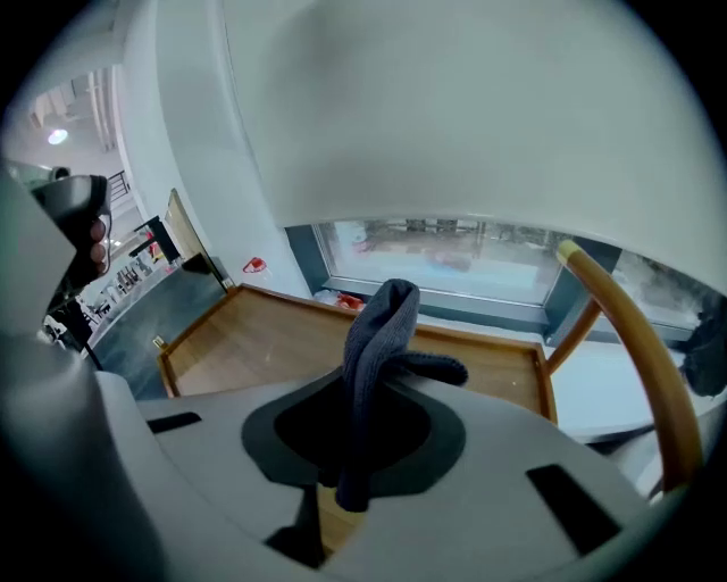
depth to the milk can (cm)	Not in view.
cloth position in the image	[381, 332]
